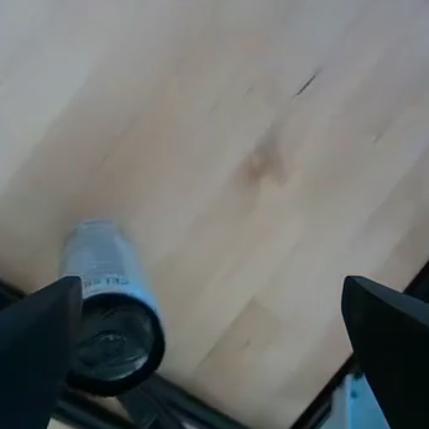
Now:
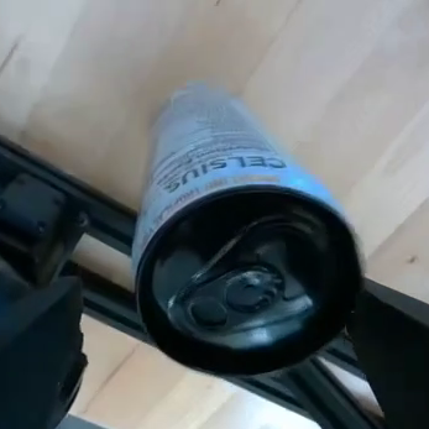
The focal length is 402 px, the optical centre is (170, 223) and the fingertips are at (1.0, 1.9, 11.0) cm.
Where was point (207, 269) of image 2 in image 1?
[90, 332]
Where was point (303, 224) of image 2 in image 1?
[137, 309]
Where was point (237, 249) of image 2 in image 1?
[104, 322]
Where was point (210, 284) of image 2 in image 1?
[91, 340]
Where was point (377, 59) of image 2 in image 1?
[213, 208]
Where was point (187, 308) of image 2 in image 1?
[77, 356]
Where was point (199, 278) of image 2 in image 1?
[86, 337]
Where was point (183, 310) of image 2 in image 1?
[75, 358]
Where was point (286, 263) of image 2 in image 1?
[127, 332]
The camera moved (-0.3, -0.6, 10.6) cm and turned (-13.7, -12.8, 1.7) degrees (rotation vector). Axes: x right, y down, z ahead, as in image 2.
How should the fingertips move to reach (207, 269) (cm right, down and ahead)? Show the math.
Same point in image 1: (90, 332)
Lens distortion: small
Corrected for the turn = (90, 332) rotated by (13.7, 12.8, -1.7) degrees = (184, 233)
Disparity in y = 233 - 269 = -36 px
Pixels from centre = 233 - 223 = 10 px
Depth = (focal length * move down - pixels from centre * move ahead) / disparity = (402 * (-0.6) - 10 * 10.6) / (-36) = (-241.2 - 106) / (-36) = -347.2 / (-36) = 9.6 cm
Right of the camera = (x - centre x) * depth / focal length = (207 - 170) * 9.6 / 402 = 0.9 cm
Down from the camera = (y - centre y) * depth / focal length = (269 - 223) * 9.6 / 402 = 1.1 cm
From the fingertips = (right, down, depth) - fingertips = (0.9, 1.1, 9.6) - (1.0, 1.9, 11.0) = (-0.1, -0.8, -1.4) cm
Would closing now pinch that exact spot? maybe
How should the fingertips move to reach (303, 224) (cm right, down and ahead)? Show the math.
Same point in image 1: (137, 309)
Lens distortion: small
Corrected for the turn = (137, 309) rotated by (13.7, 12.8, -1.7) degrees = (229, 211)
Disparity in x = 229 - 303 = -74 px
Pixels from centre = 229 - 170 = 59 px
Depth = (focal length * move right - pixels from centre * move ahead) / disparity = (402 * (-0.3) - 59 * 10.6) / (-74) = (-120.6 - 625.4) / (-74) = -746 / (-74) = 10.1 cm
Right of the camera = (x - centre x) * depth / focal length = (303 - 170) * 10.1 / 402 = 3.3 cm
Down from the camera = (y - centre y) * depth / focal length = (224 - 223) * 10.1 / 402 = 0.0 cm
From the fingertips = (right, down, depth) - fingertips = (3.3, 0.0, 10.1) - (1.0, 1.9, 11.0) = (2.3, -1.9, -0.9) cm
Would closing now pinch that exact spot? no
